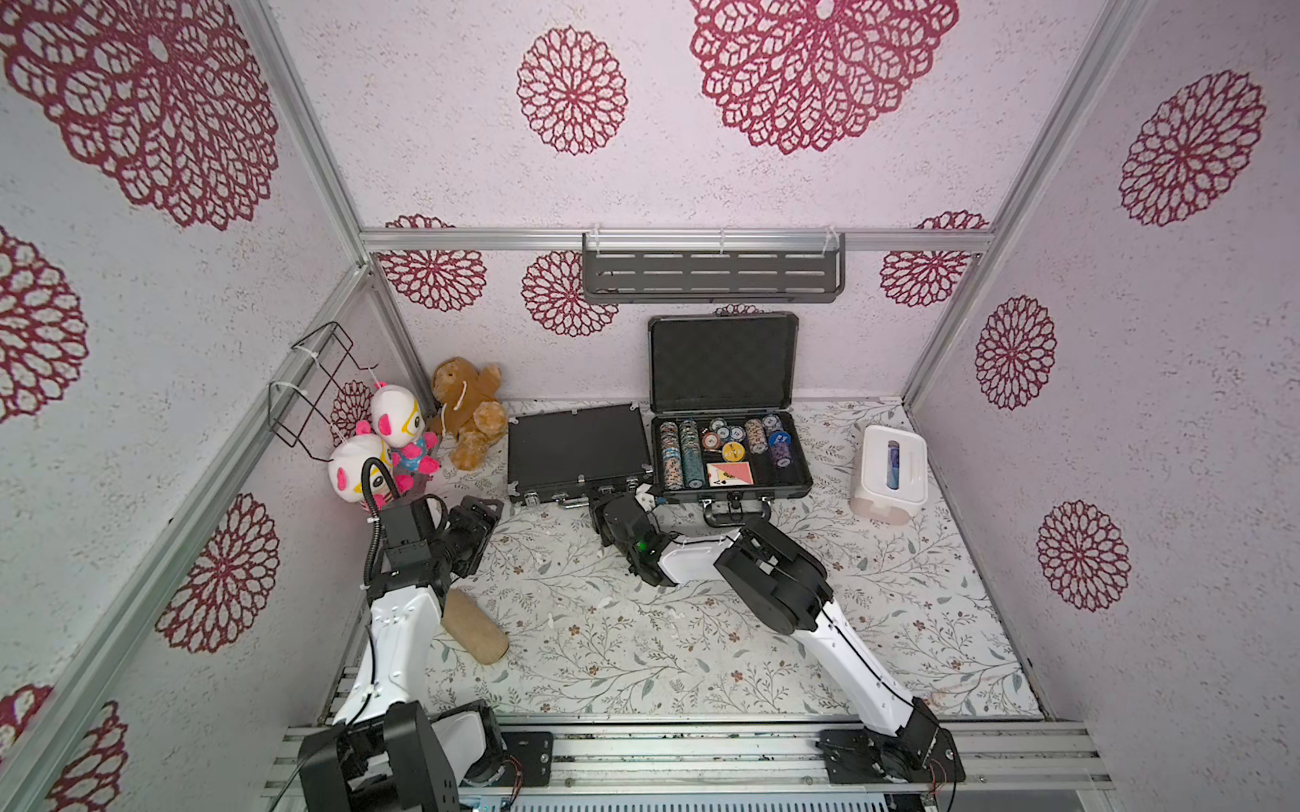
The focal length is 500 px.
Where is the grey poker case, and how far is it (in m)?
(727, 438), 1.137 m
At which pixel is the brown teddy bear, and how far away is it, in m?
(472, 415), 1.012 m
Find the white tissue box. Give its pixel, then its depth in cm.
(894, 485), 98.8 cm
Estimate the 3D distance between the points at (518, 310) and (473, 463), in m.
0.342
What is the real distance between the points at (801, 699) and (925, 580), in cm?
33.9
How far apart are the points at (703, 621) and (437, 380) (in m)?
0.787
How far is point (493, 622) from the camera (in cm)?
89.0
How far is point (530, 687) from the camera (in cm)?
82.5
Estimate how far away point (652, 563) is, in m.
0.802
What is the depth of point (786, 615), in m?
0.602
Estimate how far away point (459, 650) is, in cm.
85.6
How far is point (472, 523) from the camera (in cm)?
75.6
